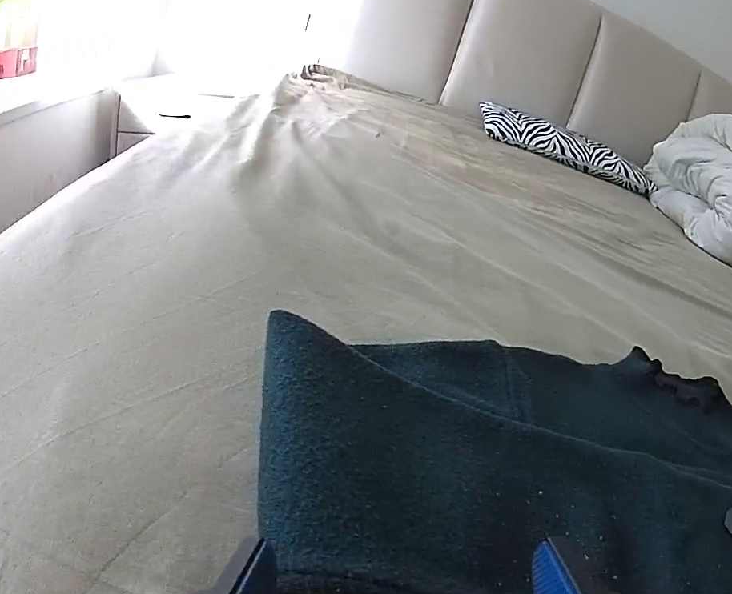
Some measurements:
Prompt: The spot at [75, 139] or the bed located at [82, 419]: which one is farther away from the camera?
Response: spot at [75, 139]

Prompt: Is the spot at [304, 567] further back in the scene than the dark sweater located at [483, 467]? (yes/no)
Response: no

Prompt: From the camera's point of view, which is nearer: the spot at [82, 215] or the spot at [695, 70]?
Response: spot at [82, 215]

